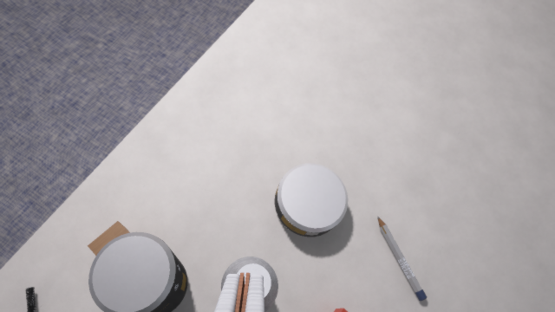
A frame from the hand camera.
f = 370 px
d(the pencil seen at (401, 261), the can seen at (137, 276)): 30.0 cm
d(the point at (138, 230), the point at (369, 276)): 27.5 cm
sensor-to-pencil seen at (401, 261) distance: 43.6 cm
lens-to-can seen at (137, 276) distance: 28.8 cm
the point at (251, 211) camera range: 44.5 cm
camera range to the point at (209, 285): 40.6 cm
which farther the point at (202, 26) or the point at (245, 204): the point at (202, 26)
